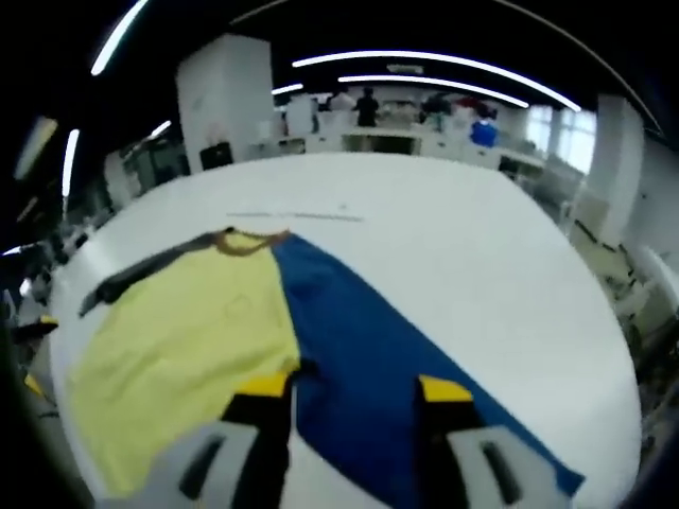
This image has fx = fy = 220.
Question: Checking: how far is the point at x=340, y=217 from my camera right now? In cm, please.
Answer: 36cm

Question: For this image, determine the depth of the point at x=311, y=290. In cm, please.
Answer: 22cm

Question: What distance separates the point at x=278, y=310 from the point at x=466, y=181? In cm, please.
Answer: 60cm

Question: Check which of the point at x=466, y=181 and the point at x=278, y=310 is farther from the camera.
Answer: The point at x=466, y=181

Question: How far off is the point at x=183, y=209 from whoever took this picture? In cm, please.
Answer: 52cm

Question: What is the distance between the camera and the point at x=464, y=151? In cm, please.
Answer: 168cm

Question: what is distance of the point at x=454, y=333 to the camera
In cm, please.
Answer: 18cm

